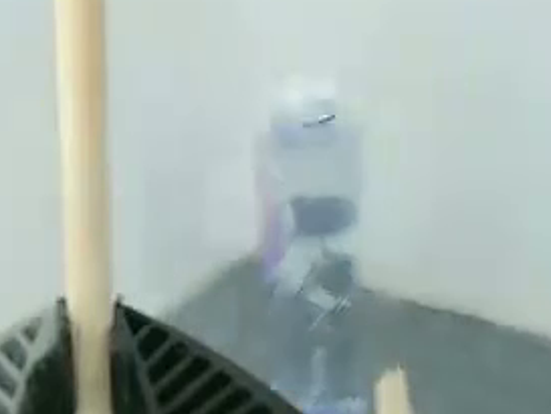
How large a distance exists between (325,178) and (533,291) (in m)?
0.235

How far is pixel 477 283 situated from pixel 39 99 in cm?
36.8

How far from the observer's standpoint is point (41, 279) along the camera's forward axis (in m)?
0.673

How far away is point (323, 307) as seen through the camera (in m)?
0.595

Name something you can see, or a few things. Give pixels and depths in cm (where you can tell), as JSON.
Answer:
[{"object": "wooden chopstick", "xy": [77, 45]}, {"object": "plastic bottle", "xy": [311, 253], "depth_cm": 58.2}]

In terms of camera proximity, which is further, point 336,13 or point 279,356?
point 336,13

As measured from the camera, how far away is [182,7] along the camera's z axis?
2.408ft

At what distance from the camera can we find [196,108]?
77.0cm

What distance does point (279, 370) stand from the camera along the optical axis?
637mm

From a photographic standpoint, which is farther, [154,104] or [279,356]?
[154,104]

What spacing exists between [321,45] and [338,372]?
0.276 m

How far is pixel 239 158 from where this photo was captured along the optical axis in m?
0.830

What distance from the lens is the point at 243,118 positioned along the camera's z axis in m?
0.821

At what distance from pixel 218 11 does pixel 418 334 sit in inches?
12.34

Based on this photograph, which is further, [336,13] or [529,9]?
[336,13]

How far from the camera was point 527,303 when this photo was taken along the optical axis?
72.3 cm

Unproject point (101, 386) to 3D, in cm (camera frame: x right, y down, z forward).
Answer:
(-2.5, 2.6, 12.9)

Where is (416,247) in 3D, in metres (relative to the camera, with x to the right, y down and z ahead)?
(0.114, 0.032, 0.763)
